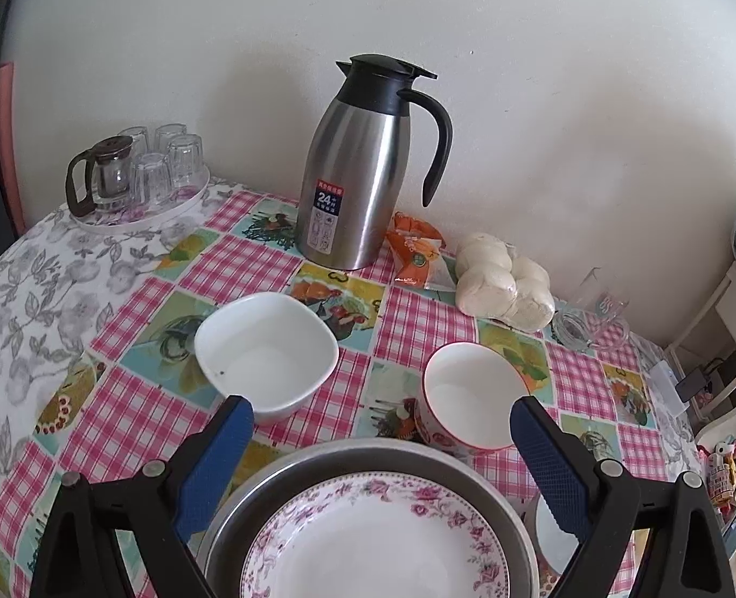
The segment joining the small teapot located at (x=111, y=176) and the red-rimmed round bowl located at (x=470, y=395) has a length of 60.9 cm.
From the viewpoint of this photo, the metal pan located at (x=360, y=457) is 21.0 cm away.
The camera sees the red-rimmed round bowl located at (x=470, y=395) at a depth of 32.6 cm.
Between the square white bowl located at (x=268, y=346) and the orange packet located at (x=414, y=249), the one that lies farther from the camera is the orange packet.
